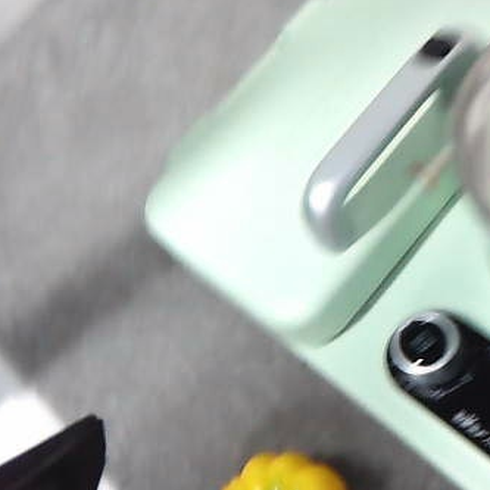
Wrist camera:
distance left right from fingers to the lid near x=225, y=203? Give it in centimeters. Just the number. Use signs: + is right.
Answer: -6.5
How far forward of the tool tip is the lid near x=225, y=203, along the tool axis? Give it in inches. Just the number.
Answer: 11.1
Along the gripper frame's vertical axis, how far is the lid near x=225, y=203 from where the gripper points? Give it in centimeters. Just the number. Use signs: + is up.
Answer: -3.1
